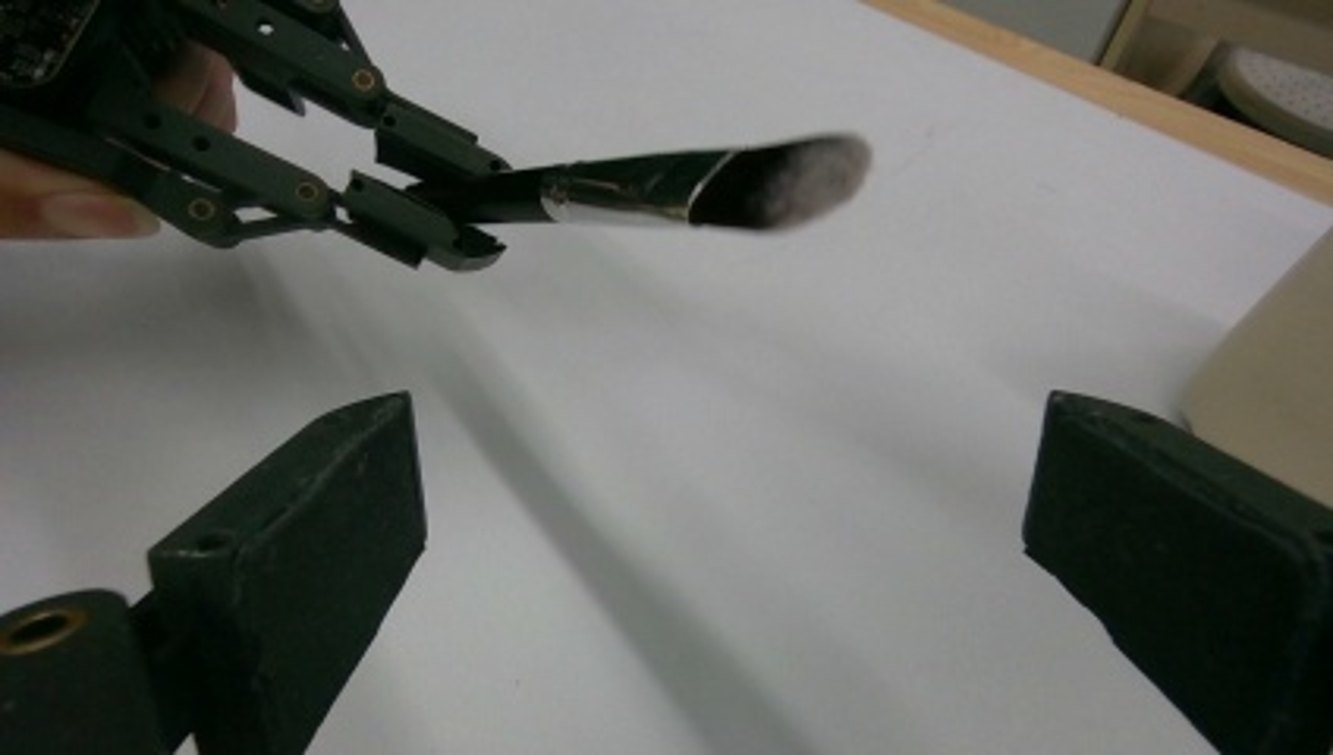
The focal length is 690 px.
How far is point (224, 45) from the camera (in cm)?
16.6
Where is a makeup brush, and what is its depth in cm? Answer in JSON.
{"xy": [765, 187], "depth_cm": 10.4}
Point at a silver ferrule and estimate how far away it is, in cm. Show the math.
Position in the image: (636, 190)
Opposite edges: (636, 157), (642, 223)
Size in the image = sqrt((642 - 636)^2 + (223 - 157)^2) = 66 px
Actual size: about 1.2 cm
Distance from the camera = focal length * actual size / size in the image = 690 * 1.2 / 66 = 12.5 cm
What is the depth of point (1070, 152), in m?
0.33
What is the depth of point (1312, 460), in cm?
18.2
